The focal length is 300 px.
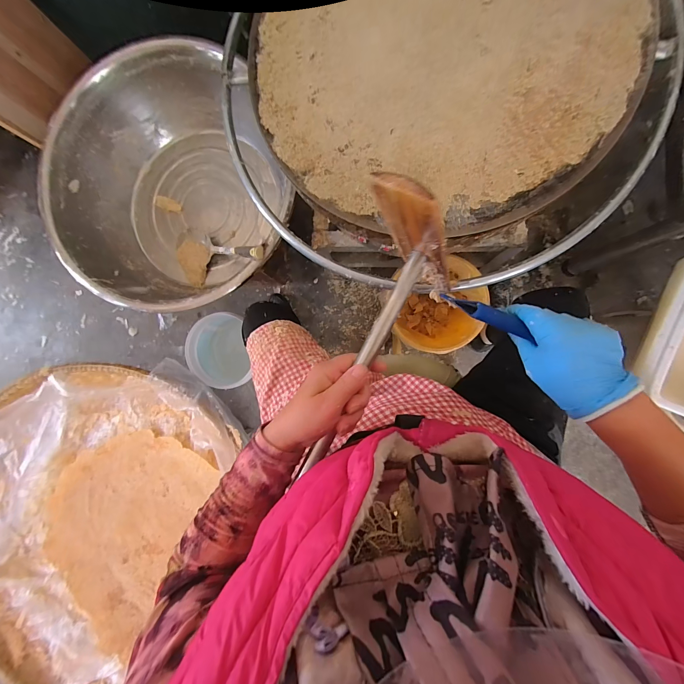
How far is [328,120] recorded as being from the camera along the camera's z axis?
466 mm

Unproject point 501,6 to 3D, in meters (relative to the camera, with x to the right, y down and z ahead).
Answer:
(0.236, -0.496, 0.443)

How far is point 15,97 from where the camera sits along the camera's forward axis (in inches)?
27.38

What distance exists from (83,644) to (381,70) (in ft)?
4.558

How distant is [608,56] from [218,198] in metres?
0.821

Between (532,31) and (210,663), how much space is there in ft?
2.461

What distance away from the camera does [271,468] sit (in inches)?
11.84

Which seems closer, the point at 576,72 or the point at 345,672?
the point at 345,672

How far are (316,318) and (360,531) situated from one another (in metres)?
0.871

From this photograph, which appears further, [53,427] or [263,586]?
[53,427]

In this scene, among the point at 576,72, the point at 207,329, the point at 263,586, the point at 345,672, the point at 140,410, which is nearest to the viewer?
the point at 345,672

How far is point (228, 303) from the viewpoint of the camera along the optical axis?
1092 millimetres

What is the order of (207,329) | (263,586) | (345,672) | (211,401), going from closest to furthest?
(345,672) < (263,586) < (211,401) < (207,329)

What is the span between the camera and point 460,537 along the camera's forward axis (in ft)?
0.608

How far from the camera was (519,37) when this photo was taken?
1.437ft

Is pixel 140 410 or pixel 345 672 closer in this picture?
pixel 345 672

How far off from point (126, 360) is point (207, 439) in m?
0.758

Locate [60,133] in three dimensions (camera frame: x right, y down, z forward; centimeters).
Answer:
(-64.1, -47.5, 68.3)

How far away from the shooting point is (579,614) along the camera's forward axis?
134 mm

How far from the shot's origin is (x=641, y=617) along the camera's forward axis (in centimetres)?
12.5

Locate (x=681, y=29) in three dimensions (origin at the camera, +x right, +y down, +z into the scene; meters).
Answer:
(0.503, -0.463, 0.445)

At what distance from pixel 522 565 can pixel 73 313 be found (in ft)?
4.872

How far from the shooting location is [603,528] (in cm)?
16.4
